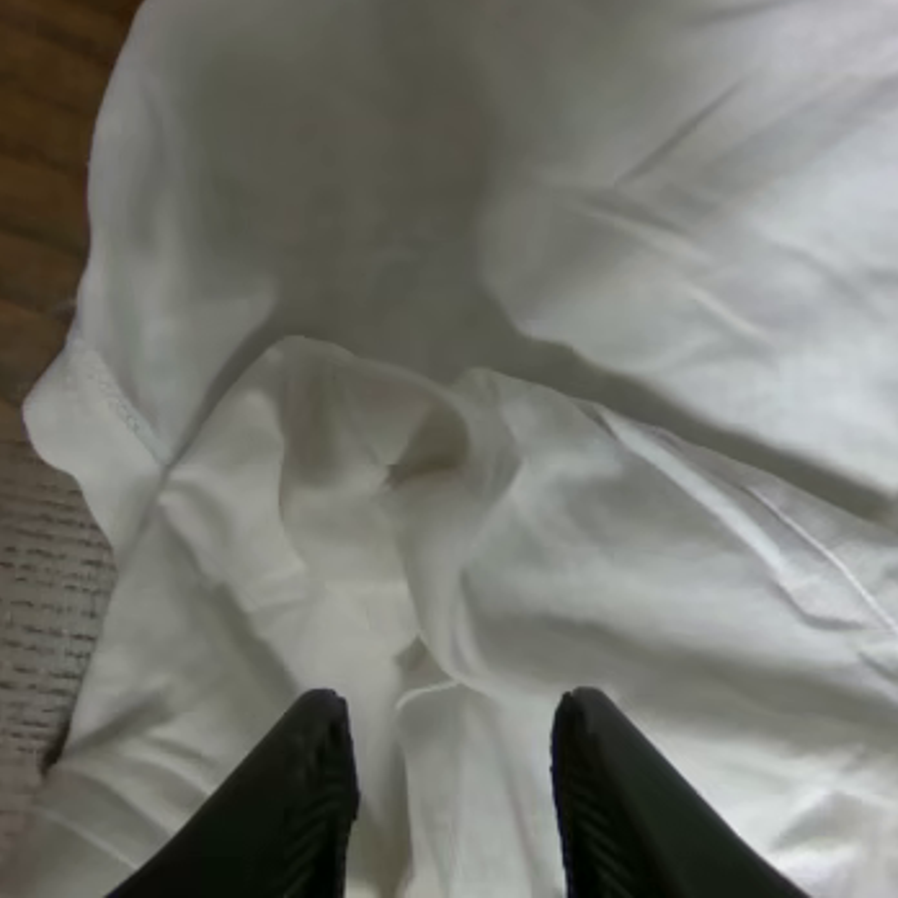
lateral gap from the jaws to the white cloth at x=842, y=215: 8 cm to the right
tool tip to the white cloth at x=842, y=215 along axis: 11 cm
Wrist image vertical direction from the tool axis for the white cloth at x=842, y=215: Up
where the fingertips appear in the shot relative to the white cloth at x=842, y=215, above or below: Below
